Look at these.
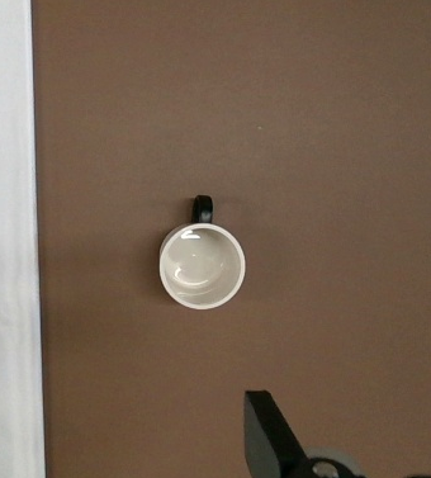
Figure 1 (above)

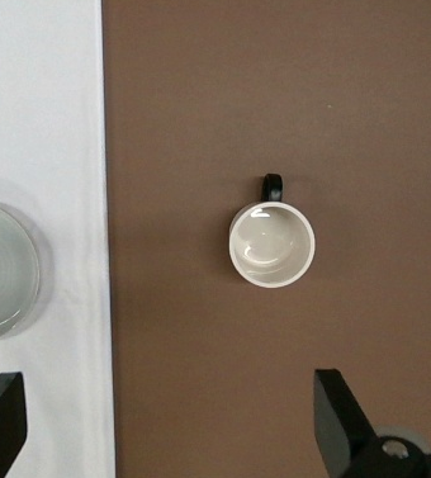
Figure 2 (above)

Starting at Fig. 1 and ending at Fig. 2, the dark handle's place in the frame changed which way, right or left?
right
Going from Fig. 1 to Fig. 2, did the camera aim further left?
yes
